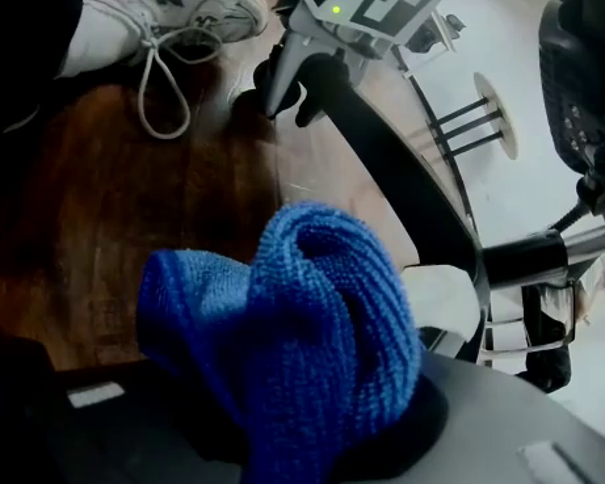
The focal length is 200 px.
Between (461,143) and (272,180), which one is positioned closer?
(272,180)

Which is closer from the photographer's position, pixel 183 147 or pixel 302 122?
pixel 183 147

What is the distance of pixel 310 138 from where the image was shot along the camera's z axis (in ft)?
0.956

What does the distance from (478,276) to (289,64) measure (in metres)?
0.263

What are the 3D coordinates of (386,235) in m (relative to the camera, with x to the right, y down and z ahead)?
(0.167, -0.012, 0.374)

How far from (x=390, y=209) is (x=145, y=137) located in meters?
0.438

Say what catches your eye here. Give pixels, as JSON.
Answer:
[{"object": "bunched blue cloth", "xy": [292, 324]}]

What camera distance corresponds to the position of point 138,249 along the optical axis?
12.8 centimetres

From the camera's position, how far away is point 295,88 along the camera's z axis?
0.179 m

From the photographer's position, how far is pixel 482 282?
0.146m

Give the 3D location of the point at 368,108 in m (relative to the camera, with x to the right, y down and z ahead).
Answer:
(0.061, -0.126, 0.158)

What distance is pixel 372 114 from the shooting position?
15.8cm

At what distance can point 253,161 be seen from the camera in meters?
0.214

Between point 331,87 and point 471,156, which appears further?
point 471,156

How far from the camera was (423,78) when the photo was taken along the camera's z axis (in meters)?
1.854

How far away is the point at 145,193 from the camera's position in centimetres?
13.7

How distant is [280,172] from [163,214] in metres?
0.141

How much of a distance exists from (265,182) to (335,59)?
152 millimetres
